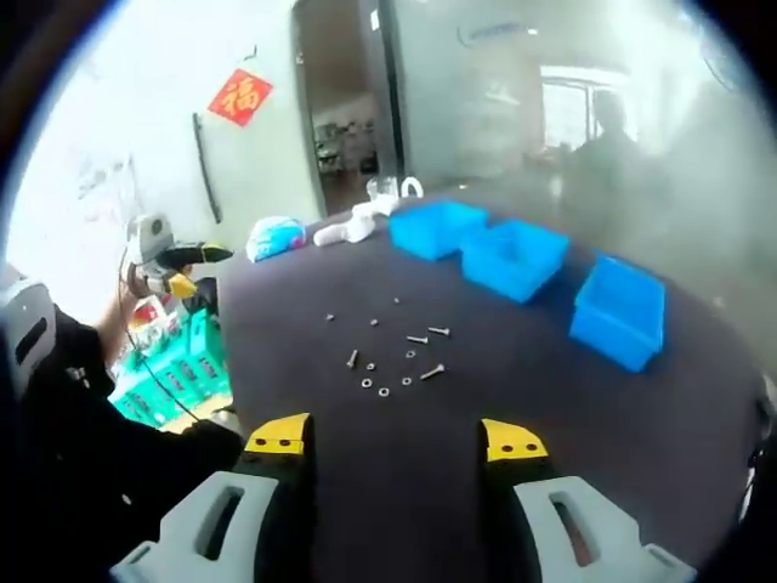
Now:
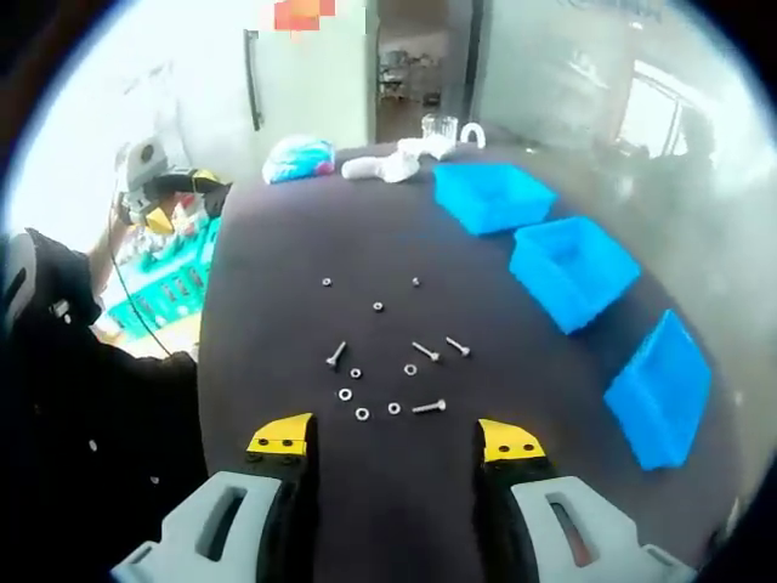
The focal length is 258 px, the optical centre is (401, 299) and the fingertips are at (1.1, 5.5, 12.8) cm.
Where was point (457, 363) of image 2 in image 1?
[442, 343]
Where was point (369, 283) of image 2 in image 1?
[362, 310]
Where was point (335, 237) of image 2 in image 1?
[325, 287]
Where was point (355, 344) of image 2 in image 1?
[364, 349]
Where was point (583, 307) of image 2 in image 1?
[529, 281]
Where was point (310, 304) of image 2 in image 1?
[319, 336]
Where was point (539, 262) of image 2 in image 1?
[485, 260]
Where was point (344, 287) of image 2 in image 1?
[344, 317]
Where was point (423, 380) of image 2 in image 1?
[421, 359]
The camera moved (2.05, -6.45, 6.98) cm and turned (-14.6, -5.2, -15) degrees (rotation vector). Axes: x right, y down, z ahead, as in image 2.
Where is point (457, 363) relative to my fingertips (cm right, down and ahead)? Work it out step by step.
Same point in image 1: (442, 343)
Lens distortion: small
Without the rotation = (442, 343) rotated by (14.6, 5.2, 15) degrees = (461, 290)
Parallax in y = 290 - 363 = -73 px
Pixels from centre = 290 - 299 = -9 px
Depth = (focal length × move down - pixels from centre × move ahead) / parallax = (258 × (-6.45) - (-9) × 6.98) / (-73) = (-1664.1 - (-62.82)) / (-73) = -1601.28 / (-73) = 21.9 cm
Right of the camera ≈ 4.9 cm
Down from the camera ≈ 5.6 cm
Offset = (right, down, depth) - fingertips = (4.9, 5.6, 21.9) - (1.1, 5.5, 12.8) = (3.8, 0.1, 9.1) cm
Is that point where the fingertips would close? no
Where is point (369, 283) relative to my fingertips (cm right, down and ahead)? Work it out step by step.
Same point in image 1: (362, 310)
Lens distortion: small
Without the rotation = (362, 310) rotated by (14.6, 5.2, 15) degrees = (392, 237)
Parallax in y = 237 - 283 = -46 px
Pixels from centre = 237 - 299 = -62 px
Depth = (focal length × move down - pixels from centre × move ahead) / parallax = (258 × (-6.45) - (-62) × 6.98) / (-46) = (-1664.1 - (-432.76)) / (-46) = -1231.34 / (-46) = 26.8 cm
Right of the camera = (x - centre x) × depth / focal length = (369 - 401) × 26.8 / 258 = -3.3 cm
Down from the camera = (y - centre y) × depth / focal length = (283 - 299) × 26.8 / 258 = -1.7 cm
Offset = (right, down, depth) - fingertips = (-3.3, -1.7, 26.8) - (1.1, 5.5, 12.8) = (-4.4, -7.2, 14.0) cm
Is that point where the fingertips would close? no
